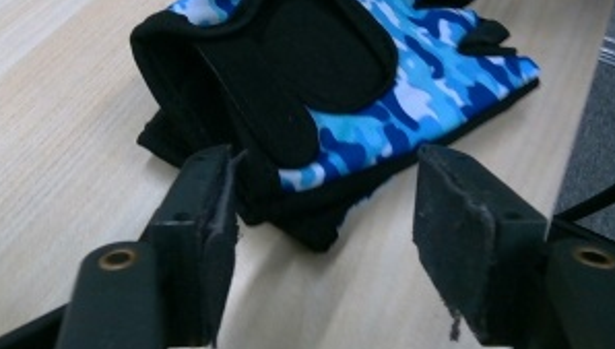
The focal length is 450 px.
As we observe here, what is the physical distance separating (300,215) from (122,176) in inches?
2.40

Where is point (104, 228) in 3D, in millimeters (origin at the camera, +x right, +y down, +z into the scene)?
(-63, 16, 136)

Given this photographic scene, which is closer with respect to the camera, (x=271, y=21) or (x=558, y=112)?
(x=271, y=21)

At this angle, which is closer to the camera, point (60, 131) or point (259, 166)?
point (259, 166)

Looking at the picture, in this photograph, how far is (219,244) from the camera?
78 millimetres

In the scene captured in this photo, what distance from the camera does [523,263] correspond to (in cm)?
7.2

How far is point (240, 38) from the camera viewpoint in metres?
0.131

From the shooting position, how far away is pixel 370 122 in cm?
13.2

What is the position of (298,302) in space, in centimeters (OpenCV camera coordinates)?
(-0.3, 3.7, 13.1)

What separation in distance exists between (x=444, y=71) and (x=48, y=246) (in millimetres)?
135

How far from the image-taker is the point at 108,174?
0.145 meters

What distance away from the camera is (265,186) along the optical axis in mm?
119

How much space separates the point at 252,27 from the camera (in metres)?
0.135

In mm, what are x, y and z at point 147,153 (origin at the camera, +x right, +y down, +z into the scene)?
(-54, -7, 149)

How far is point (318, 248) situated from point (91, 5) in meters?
0.138

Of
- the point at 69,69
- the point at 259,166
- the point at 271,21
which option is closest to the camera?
the point at 259,166

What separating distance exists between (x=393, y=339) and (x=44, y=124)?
133 millimetres

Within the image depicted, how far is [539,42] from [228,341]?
0.166m

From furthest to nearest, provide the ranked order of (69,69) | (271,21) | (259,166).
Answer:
1. (69,69)
2. (271,21)
3. (259,166)

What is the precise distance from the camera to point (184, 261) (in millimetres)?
70

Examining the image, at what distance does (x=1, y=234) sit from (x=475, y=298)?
0.133 meters

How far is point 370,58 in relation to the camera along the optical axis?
142 mm
